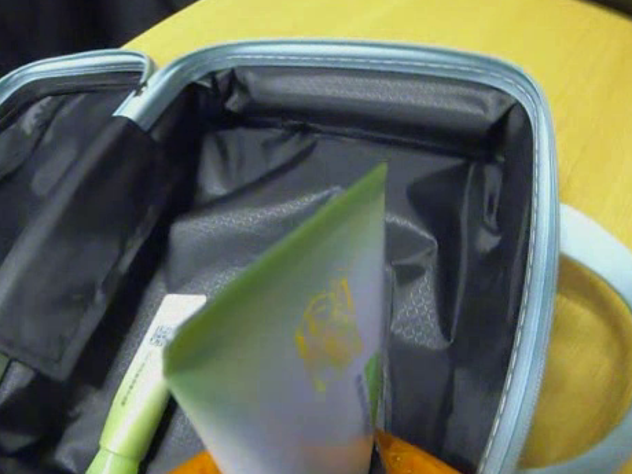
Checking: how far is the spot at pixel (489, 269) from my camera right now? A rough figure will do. Around 19 cm.
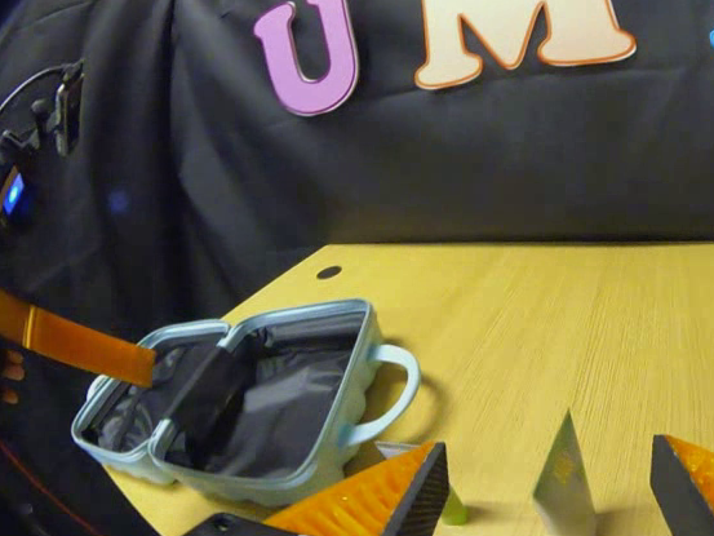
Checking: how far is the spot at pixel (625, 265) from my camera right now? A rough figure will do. Around 50 cm.
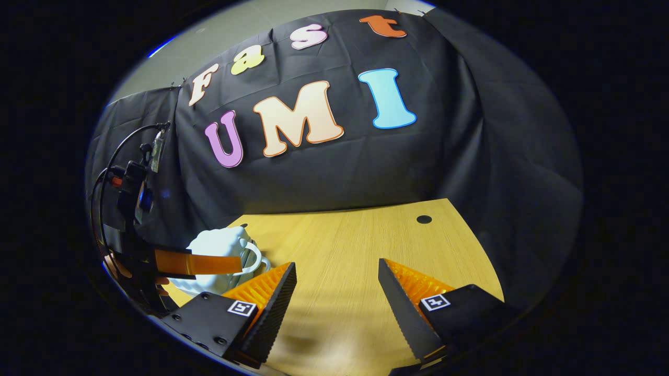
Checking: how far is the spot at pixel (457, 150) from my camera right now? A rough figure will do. Around 54 cm.
